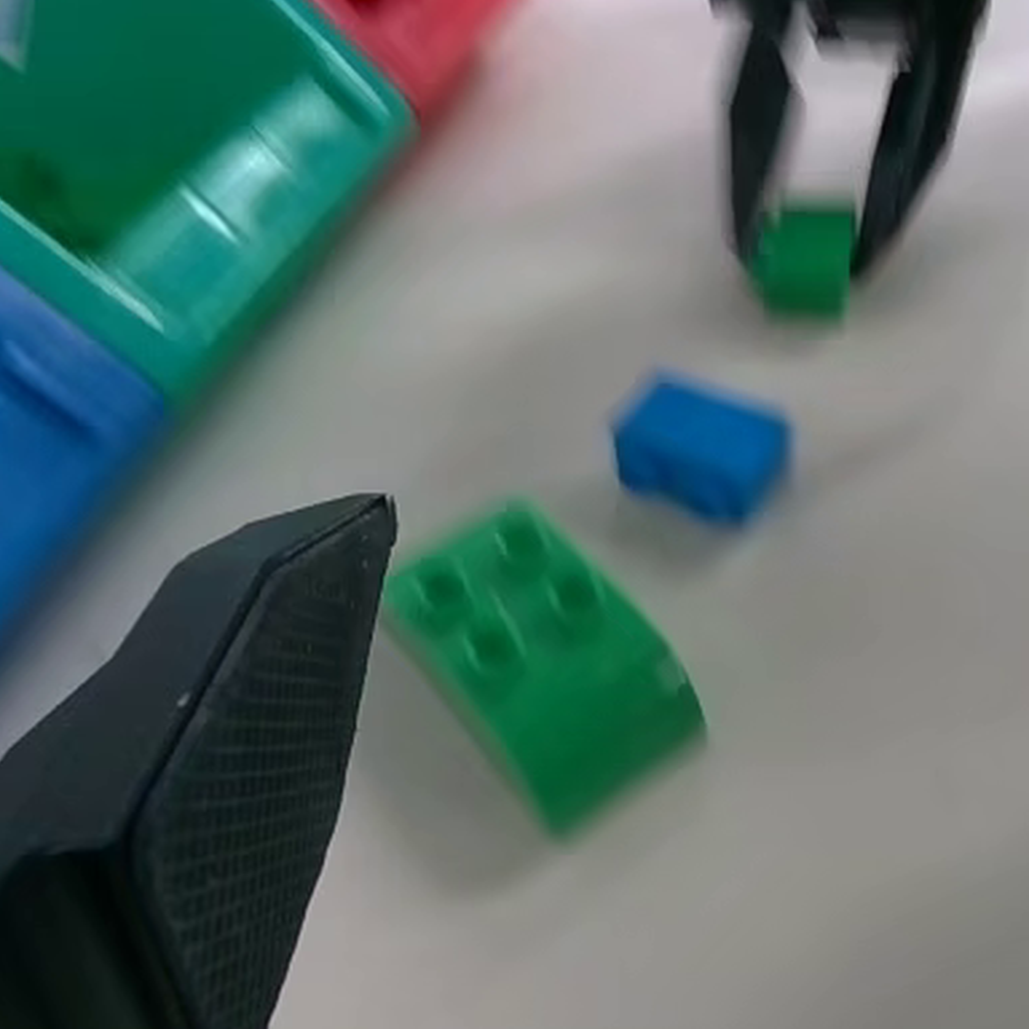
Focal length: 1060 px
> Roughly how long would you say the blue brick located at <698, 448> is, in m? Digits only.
0.036
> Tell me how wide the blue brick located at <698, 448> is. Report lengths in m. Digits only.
0.025
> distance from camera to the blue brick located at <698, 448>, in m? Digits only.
0.211
